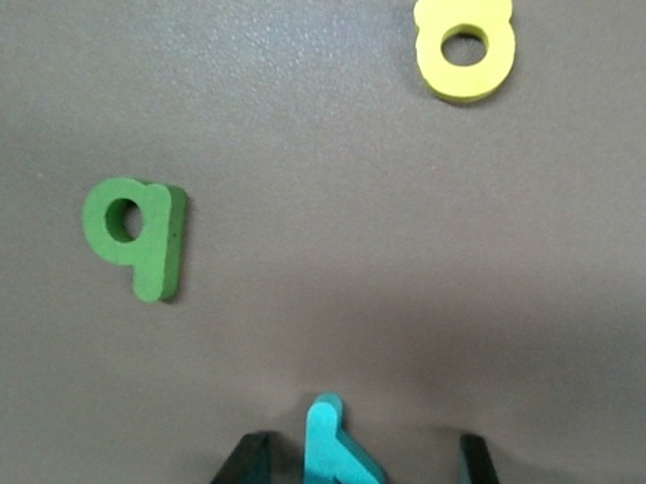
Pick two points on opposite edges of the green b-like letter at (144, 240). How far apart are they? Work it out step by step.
Physical size ≈ 2.5 cm
Endpoints: (86, 234), (181, 244)
Size in pixels = √((181 - 86)² + (244 - 234)²) = 96 px
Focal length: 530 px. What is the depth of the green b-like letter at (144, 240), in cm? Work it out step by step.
Depth = focal length × physical size / size in pixels = 530 × 2.5 / 96 = 13.8 cm
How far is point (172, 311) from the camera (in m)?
0.152
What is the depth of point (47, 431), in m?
0.159
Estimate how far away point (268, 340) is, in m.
0.152
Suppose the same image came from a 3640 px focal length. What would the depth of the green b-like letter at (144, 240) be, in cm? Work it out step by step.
Depth = focal length × physical size / size in pixels = 3640 × 2.5 / 96 = 94.8 cm
